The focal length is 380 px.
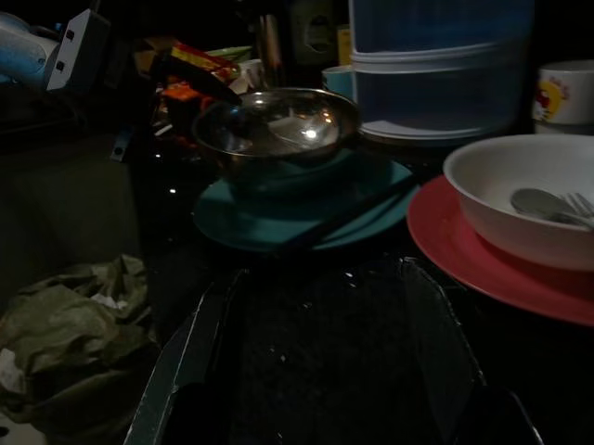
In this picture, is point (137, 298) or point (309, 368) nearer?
point (309, 368)

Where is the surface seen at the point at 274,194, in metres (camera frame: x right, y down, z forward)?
(-0.021, -0.020, 0.362)

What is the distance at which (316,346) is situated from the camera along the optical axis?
21.6 cm

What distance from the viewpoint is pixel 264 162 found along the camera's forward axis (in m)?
0.33

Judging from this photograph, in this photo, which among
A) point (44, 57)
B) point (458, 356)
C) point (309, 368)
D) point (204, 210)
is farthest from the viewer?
point (204, 210)

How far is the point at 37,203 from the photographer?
37.20 inches

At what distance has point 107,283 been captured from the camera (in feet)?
3.20

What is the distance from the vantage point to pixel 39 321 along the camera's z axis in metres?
0.87

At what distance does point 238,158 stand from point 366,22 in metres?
0.31

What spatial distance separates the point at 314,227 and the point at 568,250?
17.0 centimetres

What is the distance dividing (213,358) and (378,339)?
164mm

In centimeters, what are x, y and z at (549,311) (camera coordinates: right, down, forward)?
(12.8, 5.0, 19.0)

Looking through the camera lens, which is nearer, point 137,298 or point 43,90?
point 43,90

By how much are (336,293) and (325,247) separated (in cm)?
4.3

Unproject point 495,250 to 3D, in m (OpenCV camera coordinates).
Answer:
(0.137, 0.025, 0.258)

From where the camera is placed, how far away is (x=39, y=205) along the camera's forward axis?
3.109ft

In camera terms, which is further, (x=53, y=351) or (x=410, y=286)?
(x=53, y=351)

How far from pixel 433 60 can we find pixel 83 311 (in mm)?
892

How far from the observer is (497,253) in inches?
10.09

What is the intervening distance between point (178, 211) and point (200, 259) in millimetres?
113

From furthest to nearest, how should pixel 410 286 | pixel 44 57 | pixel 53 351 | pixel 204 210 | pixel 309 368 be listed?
pixel 53 351 > pixel 204 210 > pixel 44 57 > pixel 309 368 > pixel 410 286

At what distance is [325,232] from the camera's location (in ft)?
1.01

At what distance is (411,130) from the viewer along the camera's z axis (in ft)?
1.69
